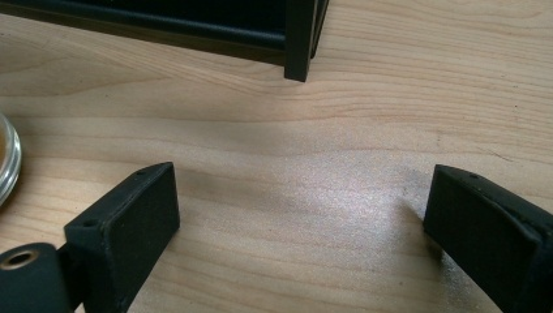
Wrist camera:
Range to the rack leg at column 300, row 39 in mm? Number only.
120
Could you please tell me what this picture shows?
It shows a light wooden surface seen between two black gripper fingers, with part of a black object at the top and the edge of a clear, rounded item at the left.
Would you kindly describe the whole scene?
A camera looks down at a pale surface with wood grain, and the two dark fingers of a gripper reach in from the lower left and lower right. Part of a black structure with an upright piece is visible along the top, and a transparent, rounded item with something brownish in it is cut off at the left edge. The area between the fingers is empty, with a soft patch of reflected light on the surface.
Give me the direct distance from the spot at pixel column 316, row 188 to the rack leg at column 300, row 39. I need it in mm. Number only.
64
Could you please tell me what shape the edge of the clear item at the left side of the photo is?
The visible edge of it is curved, like part of a circle.
